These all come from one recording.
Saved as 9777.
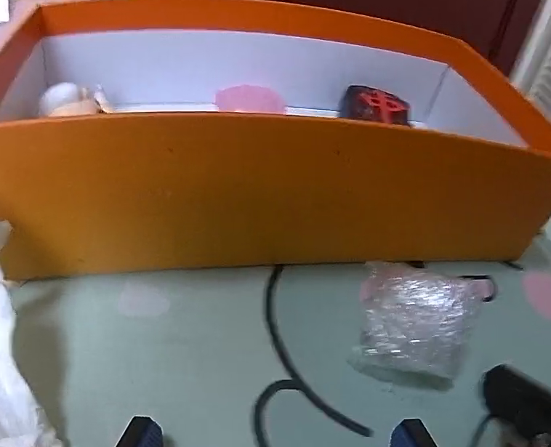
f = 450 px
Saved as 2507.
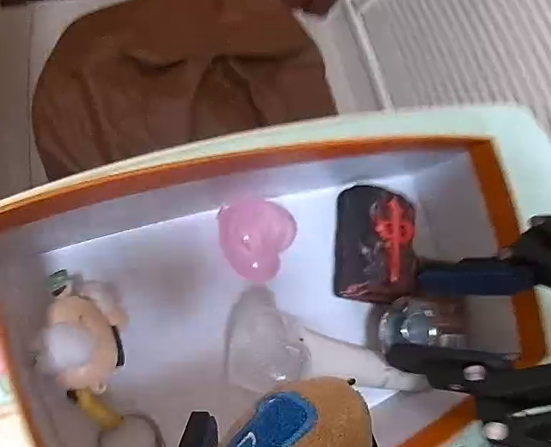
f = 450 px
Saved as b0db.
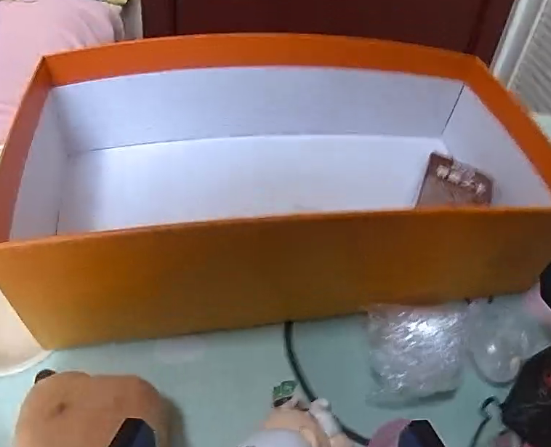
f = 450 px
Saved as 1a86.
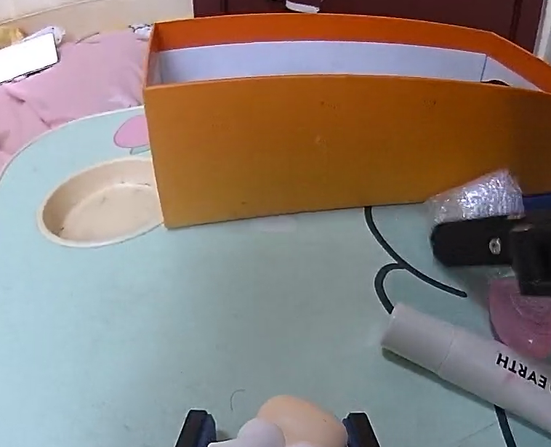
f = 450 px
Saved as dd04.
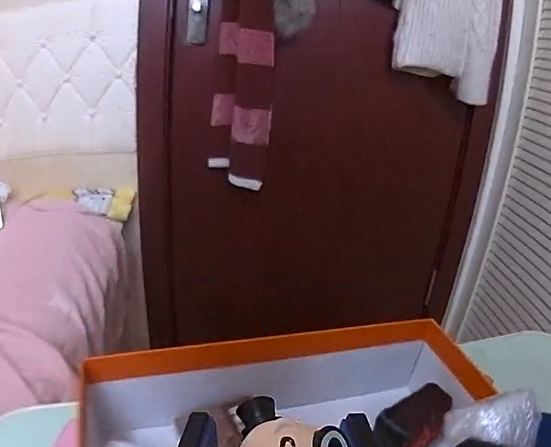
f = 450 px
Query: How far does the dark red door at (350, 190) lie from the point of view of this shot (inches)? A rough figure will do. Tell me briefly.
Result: 39 inches from the camera.
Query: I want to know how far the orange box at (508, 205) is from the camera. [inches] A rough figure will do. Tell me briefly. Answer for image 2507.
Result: Its depth is about 8 inches.
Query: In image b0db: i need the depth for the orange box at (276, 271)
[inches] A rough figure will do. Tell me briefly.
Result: Estimated at 6 inches.
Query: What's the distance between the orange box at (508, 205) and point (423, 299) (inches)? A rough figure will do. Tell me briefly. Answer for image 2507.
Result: They're about 3 inches apart.
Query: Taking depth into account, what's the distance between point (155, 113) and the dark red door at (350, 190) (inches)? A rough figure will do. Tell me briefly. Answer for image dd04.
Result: Just about 18 inches.
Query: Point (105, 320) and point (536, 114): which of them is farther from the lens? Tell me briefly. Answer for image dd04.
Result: Point (536, 114) is the more distant one.
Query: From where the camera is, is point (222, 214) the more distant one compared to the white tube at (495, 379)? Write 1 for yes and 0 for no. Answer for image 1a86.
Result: 1
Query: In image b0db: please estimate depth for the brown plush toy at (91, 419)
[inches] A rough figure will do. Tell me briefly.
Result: 5 inches or so.
